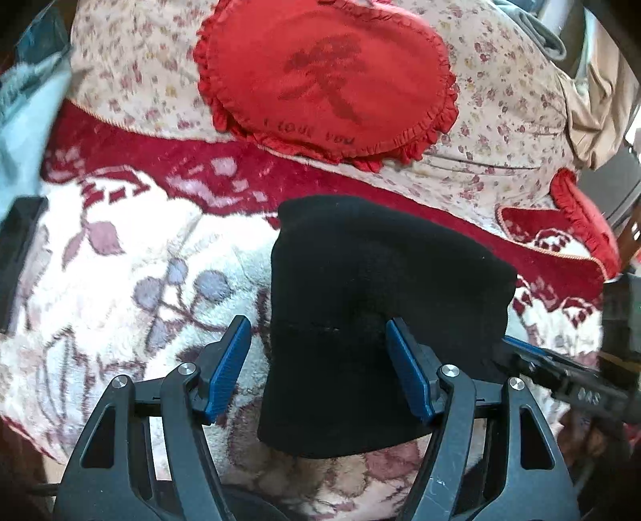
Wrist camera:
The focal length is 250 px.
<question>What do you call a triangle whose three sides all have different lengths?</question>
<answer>A scalene triangle</answer>
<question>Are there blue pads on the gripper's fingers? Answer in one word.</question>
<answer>Yes</answer>
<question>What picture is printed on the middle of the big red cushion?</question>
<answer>It shows a dark tree-like design with lettering below it.</answer>
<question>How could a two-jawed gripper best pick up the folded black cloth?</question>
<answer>Pinch a fold or edge gently and lift.</answer>
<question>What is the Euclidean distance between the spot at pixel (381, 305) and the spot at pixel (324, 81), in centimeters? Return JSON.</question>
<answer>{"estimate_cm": 29.7}</answer>
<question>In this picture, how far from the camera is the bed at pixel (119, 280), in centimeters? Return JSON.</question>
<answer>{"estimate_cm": 13.7}</answer>
